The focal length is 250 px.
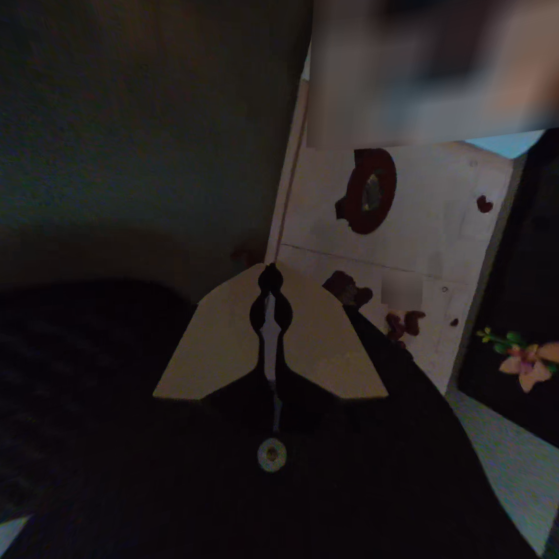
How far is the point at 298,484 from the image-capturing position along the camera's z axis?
45 mm

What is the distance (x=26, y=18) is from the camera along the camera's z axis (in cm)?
12.1

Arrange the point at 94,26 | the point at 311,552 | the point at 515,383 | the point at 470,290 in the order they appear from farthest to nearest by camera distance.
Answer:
the point at 470,290 → the point at 515,383 → the point at 94,26 → the point at 311,552

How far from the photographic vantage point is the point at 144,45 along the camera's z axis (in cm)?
13.4

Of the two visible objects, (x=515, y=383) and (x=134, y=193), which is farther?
(x=515, y=383)

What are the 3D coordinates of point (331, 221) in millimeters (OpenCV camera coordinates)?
(35, -40, 171)

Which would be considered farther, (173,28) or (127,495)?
(173,28)

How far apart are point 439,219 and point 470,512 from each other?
191mm

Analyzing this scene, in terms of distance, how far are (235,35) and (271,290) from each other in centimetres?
14.8

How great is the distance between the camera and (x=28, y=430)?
0.126m

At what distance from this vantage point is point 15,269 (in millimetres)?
133

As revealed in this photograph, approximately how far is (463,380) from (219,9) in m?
0.310

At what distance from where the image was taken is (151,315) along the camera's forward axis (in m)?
0.137

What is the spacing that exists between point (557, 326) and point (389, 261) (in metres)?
0.109

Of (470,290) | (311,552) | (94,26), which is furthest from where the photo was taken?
(470,290)

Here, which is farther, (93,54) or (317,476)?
(93,54)

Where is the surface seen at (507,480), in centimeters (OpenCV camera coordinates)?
(22.4, 20.0, 24.6)

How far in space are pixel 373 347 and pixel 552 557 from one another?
17.67 inches

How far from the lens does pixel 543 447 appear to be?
0.252 meters

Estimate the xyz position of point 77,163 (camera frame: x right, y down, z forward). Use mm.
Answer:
(-110, -63, 134)

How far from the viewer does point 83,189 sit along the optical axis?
0.136 metres

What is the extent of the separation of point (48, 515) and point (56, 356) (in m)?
0.112

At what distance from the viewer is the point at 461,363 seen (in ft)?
0.702
